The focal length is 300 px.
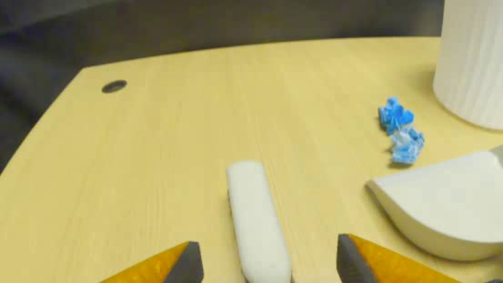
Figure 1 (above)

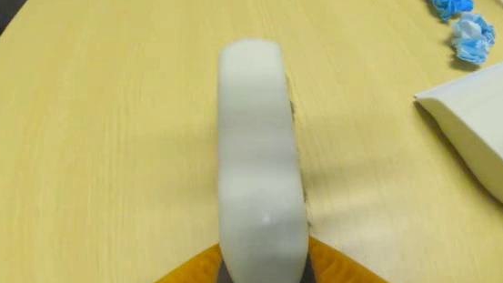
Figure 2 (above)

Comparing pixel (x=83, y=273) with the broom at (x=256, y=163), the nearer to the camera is the broom at (x=256, y=163).
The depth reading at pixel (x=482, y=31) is 186 mm.
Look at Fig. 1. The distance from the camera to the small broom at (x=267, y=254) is 205 mm.
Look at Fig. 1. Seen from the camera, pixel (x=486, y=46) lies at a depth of 291 mm.
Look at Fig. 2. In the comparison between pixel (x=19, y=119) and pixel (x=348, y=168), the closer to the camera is pixel (x=348, y=168).
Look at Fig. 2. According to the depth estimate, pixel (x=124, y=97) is 220 mm from the camera.
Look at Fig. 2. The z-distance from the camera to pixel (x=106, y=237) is 167 mm.
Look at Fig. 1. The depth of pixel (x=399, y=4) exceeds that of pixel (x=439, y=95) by 190 mm.
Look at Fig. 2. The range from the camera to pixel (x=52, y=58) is 260 mm.
